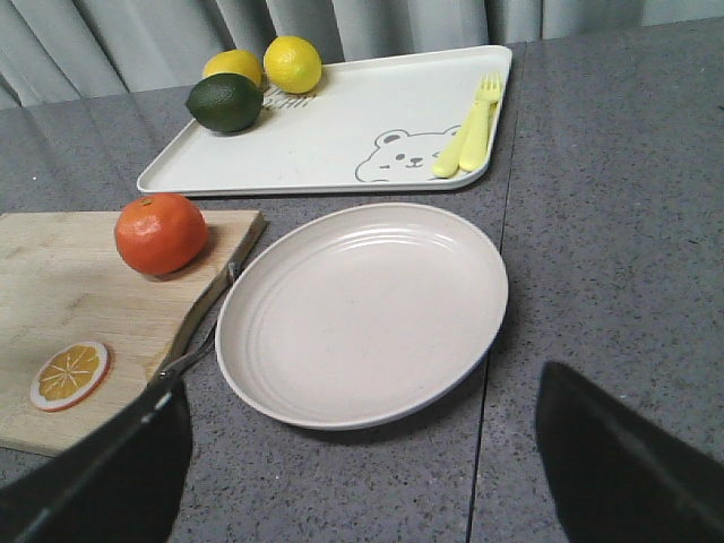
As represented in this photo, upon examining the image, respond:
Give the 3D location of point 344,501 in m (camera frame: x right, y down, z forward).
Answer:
(-0.011, 0.127, 0.293)

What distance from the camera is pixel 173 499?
103 mm

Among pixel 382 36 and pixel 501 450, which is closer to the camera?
pixel 501 450

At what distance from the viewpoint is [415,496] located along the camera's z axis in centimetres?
28.5

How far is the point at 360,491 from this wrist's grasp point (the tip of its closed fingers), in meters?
0.200

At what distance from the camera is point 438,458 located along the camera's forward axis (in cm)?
29.6

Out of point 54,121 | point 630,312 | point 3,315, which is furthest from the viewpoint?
point 54,121

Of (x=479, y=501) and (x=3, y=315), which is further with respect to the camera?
(x=3, y=315)

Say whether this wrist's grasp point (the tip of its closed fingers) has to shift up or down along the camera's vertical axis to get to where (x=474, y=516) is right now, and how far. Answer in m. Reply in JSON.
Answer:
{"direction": "down", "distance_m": 0.092}

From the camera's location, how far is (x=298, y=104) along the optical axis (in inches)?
26.88

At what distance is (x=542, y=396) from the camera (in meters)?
0.112

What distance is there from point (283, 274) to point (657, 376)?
0.263m

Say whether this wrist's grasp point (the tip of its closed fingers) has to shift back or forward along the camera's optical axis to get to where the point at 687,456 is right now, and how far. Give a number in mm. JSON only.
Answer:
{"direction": "back", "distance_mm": 39}

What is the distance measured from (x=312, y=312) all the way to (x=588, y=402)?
12.48 inches

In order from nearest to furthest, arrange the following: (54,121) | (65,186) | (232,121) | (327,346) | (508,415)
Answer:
(508,415)
(327,346)
(232,121)
(65,186)
(54,121)

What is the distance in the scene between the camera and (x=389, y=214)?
43.8cm

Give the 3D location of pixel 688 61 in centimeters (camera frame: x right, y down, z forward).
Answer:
(29.9, -18.4, 51.8)

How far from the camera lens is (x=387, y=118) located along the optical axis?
23.39 inches

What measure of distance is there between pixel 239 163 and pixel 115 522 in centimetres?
55.6

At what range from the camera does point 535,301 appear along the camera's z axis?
1.173 feet

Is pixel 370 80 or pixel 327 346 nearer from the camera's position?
pixel 327 346

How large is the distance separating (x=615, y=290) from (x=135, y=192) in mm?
514

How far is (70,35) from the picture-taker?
822mm

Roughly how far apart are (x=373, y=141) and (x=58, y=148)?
51.4cm

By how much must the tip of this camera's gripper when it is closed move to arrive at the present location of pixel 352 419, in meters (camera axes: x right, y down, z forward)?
(-0.008, 0.059, 0.199)

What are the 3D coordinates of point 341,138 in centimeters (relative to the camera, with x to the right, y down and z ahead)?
(-2.6, -12.9, 58.8)

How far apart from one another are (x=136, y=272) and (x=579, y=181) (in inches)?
14.84
